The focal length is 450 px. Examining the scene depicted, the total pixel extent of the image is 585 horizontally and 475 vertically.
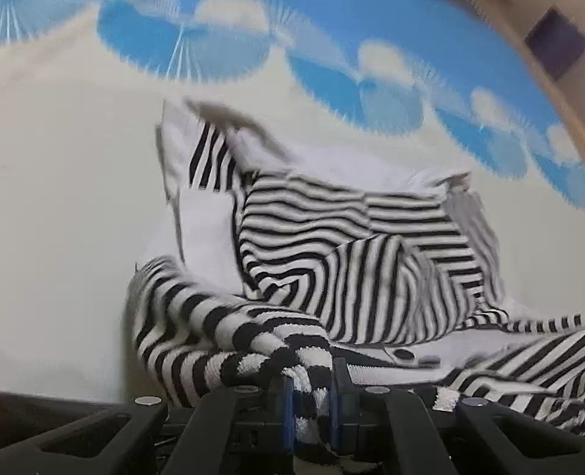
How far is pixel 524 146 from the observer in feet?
2.972

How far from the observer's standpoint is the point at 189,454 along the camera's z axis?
0.234 ft

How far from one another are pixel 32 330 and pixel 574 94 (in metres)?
1.902

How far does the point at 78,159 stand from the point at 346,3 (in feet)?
2.455

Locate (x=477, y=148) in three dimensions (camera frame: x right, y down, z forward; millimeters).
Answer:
(343, -170, 780)

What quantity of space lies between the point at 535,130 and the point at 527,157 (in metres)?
0.184

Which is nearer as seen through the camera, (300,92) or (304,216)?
(304,216)

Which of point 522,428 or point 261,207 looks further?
point 261,207

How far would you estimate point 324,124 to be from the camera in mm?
611

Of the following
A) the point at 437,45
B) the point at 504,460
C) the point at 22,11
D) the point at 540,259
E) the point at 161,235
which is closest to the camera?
the point at 504,460

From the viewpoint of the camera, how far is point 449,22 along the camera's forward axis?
1185 millimetres

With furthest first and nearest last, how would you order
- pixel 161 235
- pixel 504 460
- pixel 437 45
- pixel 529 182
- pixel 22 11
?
1. pixel 437 45
2. pixel 529 182
3. pixel 22 11
4. pixel 161 235
5. pixel 504 460

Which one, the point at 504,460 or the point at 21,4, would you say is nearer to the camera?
the point at 504,460

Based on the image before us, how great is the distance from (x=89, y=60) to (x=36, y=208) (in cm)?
23.4

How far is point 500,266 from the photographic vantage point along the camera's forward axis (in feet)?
2.010

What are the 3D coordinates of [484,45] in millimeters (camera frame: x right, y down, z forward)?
(590, -608, 1219)

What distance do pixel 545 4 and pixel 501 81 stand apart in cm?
81.1

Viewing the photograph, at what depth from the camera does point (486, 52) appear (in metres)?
1.178

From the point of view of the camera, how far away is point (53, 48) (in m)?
0.476

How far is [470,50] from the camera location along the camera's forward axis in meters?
1.116

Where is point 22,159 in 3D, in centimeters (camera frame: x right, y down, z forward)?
(-26.6, -8.0, 38.1)

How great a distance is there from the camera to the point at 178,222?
41.4 cm

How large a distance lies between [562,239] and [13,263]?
2.858 ft
